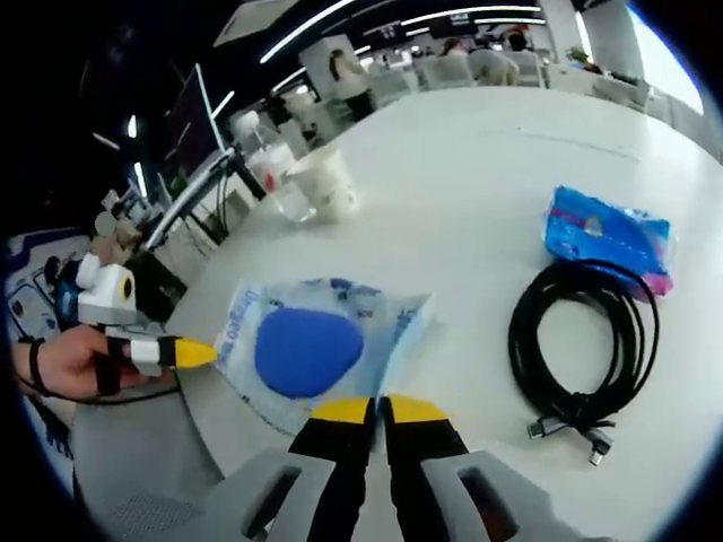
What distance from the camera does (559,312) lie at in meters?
0.123

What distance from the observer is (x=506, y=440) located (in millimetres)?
94

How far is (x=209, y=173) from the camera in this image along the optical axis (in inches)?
13.73

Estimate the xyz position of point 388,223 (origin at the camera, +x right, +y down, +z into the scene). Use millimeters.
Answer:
(17, -62, 249)

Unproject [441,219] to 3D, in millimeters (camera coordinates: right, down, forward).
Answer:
(67, -60, 220)

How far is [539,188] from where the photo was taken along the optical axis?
7.70 inches

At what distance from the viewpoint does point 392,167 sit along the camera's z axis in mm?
335

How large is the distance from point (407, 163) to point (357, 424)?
1.141ft

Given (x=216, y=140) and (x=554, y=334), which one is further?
(x=216, y=140)

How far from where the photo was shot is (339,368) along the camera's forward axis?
0.155m

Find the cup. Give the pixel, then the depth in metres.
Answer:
(325, 182), 0.243 metres

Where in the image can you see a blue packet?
(610,235)

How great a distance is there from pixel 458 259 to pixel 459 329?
2.43 inches

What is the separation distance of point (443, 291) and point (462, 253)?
0.132 ft

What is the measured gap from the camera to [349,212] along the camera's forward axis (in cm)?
28.5

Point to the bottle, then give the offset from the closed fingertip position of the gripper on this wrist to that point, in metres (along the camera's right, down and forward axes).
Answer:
(272, 171), offset (-0.137, -0.195, 0.133)

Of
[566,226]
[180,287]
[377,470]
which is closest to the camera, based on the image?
[377,470]

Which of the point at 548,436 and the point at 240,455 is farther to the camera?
the point at 240,455

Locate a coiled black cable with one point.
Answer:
(582,339)

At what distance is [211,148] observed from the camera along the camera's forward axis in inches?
14.34

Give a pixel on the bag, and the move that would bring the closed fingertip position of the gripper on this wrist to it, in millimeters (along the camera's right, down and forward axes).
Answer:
[395, 322], offset (5, -27, 34)

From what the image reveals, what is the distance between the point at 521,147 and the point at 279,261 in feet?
1.227
